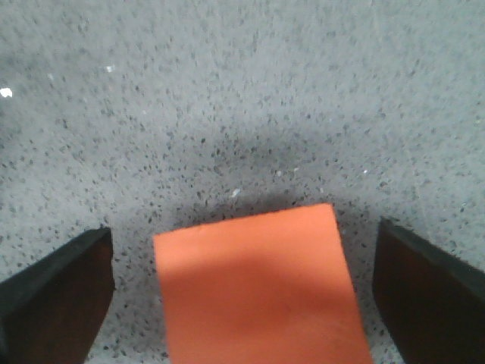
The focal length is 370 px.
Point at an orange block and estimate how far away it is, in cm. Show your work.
Pixel: (258, 291)
Opposite edges: (165, 314), (351, 282)
Size in the image = sqrt((351 - 165)^2 + (314 - 282)^2) = 189 px
Physical size ≈ 5.5 cm
Distance from the camera = focal length * physical size / size in the image = 370 * 5.5 / 189 = 10.8 cm
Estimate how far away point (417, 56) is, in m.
0.221
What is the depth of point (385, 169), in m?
0.195
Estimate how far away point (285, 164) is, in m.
0.191
